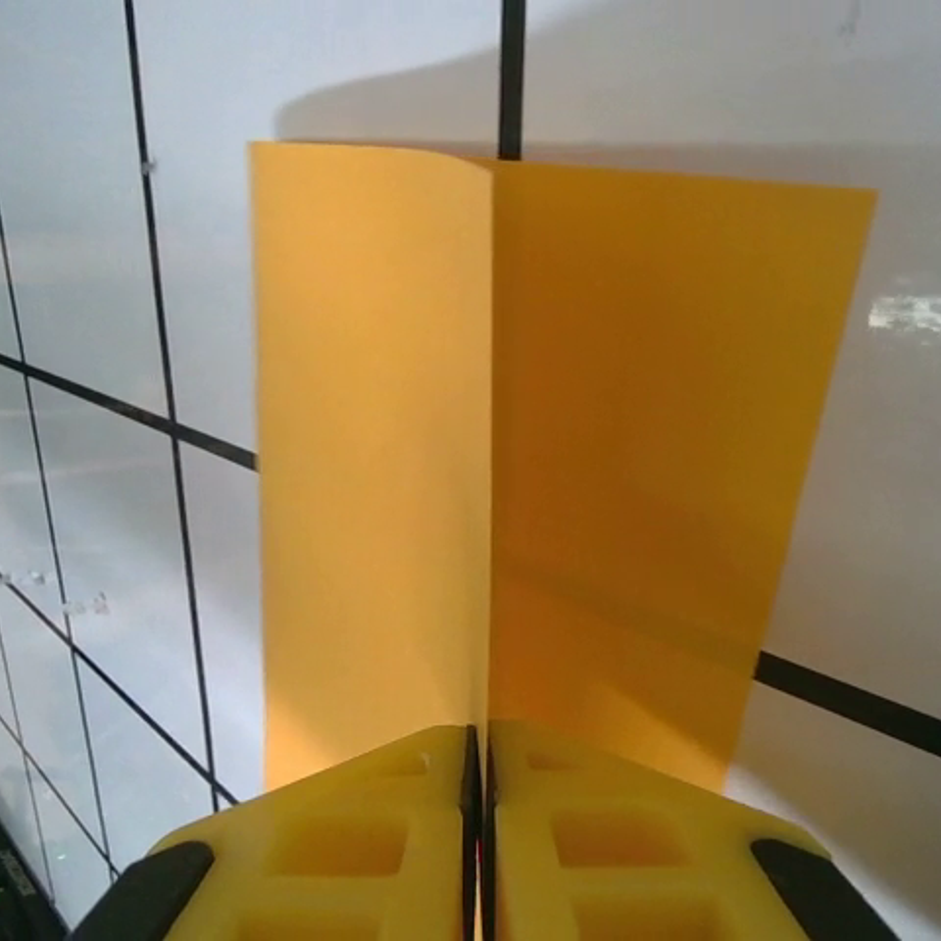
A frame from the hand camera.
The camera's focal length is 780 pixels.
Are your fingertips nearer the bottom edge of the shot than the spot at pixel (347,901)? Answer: no
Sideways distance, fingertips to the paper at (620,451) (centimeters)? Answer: right by 1.7
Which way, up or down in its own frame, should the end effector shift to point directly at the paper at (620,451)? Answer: up
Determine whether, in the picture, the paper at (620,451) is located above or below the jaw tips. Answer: above
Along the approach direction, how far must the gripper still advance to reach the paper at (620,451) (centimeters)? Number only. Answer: 1.8
